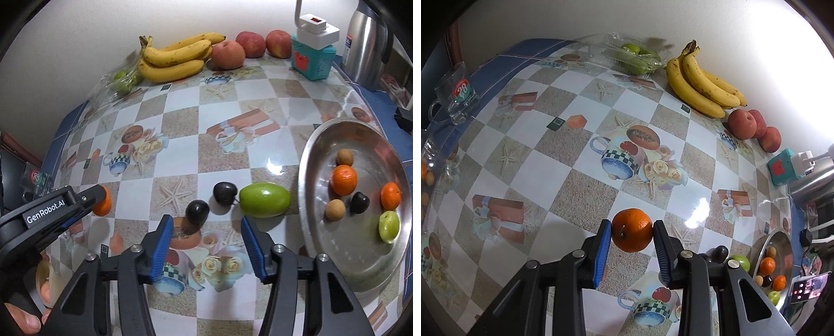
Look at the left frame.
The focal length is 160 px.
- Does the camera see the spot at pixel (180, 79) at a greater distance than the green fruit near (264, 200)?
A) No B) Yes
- B
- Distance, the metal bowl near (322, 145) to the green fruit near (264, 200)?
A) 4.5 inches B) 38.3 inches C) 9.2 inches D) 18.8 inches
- A
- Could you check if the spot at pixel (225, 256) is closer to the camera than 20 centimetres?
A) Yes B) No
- A
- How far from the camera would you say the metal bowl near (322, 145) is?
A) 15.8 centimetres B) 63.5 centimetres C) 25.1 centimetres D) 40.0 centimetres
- A
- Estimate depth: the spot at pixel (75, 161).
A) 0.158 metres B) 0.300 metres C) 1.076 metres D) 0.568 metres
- B
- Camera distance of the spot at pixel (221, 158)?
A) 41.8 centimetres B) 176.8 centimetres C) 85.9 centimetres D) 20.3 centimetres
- D
